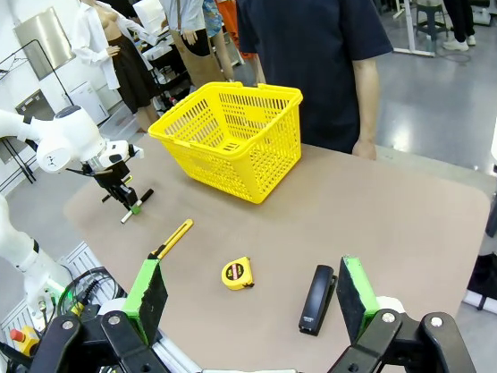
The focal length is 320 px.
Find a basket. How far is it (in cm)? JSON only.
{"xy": [232, 133], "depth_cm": 99.4}
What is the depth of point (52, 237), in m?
2.42
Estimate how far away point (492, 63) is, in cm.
249.2
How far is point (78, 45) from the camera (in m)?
1.99
